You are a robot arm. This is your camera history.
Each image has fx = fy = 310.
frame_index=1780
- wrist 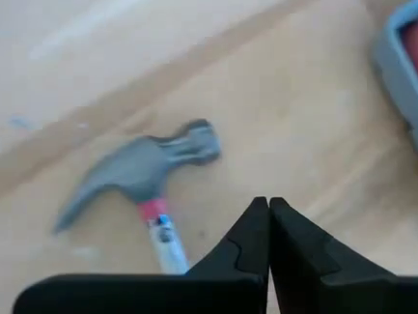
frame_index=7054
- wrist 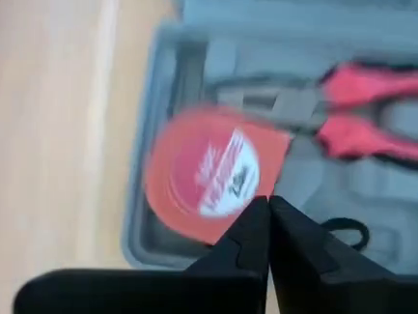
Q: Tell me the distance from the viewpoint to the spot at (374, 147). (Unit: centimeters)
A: 14.8
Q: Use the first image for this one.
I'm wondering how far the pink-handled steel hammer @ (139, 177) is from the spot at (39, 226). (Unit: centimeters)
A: 4.6
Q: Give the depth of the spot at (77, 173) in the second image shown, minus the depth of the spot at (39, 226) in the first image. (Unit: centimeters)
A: 3.4
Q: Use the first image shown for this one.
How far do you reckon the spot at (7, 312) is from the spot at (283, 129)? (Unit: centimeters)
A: 14.7
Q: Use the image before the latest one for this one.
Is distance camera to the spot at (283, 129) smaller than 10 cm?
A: no
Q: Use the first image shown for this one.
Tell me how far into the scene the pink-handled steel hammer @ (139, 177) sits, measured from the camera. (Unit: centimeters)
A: 14.3
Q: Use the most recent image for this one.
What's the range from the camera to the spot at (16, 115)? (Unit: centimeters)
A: 17.6
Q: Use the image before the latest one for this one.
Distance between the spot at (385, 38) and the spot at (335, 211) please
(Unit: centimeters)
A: 9.7
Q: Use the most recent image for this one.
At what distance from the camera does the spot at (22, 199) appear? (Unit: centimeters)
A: 17.0
